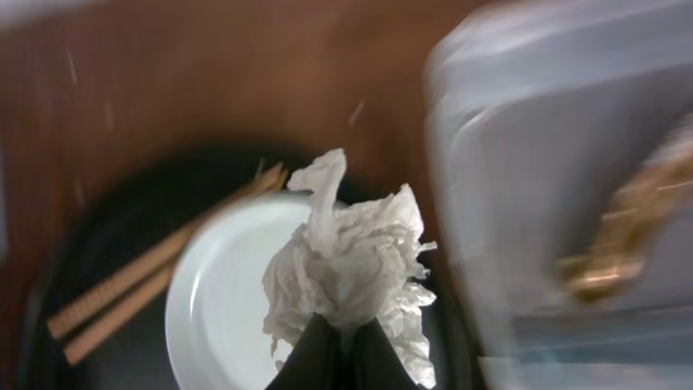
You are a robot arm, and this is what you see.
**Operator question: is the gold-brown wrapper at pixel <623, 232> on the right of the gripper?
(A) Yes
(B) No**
A

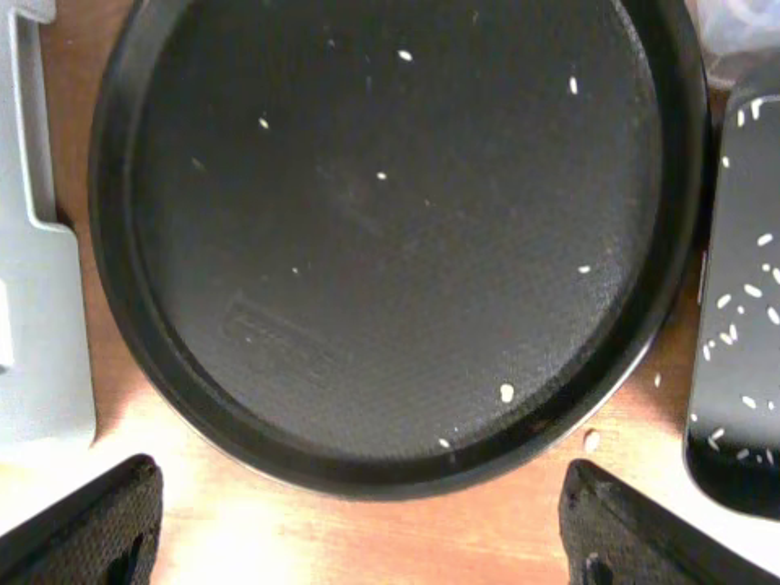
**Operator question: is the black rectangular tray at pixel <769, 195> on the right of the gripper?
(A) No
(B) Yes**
B

